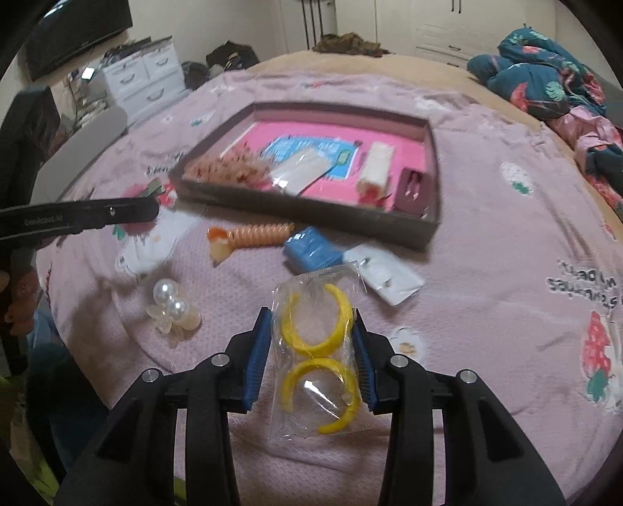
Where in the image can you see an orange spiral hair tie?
(253, 236)

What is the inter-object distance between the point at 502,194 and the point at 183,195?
1.324 feet

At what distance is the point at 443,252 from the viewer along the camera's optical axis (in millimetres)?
195

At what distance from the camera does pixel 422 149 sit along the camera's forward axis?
0.295 m

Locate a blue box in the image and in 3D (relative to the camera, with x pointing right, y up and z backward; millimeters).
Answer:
(312,249), at (2, 5, -181)

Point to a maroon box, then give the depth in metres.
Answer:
(413, 191), 0.215 metres

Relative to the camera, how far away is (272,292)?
185mm

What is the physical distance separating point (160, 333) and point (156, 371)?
0.414 feet

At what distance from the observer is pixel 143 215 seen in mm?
140

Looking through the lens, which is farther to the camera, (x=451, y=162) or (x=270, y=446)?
(x=451, y=162)

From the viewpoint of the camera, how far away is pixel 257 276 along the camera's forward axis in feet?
0.637

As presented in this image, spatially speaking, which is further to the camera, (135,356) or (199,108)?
(199,108)

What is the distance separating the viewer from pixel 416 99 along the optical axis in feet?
1.313

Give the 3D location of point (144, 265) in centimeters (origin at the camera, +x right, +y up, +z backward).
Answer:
(-17.3, -1.0, -20.8)

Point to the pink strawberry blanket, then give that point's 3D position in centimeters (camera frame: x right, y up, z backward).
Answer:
(487, 241), at (17.9, 1.4, -19.1)

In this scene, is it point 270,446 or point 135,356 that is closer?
point 270,446

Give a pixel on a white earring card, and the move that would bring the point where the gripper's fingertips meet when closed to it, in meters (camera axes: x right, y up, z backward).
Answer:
(389, 278), offset (0.060, 0.019, -0.044)

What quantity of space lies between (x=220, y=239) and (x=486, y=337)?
0.784 feet

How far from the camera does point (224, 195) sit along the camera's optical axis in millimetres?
233

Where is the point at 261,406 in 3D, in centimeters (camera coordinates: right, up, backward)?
(-3.1, -9.9, -13.2)

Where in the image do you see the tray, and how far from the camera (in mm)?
[312, 210], 209 mm

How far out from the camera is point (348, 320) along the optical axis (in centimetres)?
11.2

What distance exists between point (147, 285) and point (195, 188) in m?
0.117
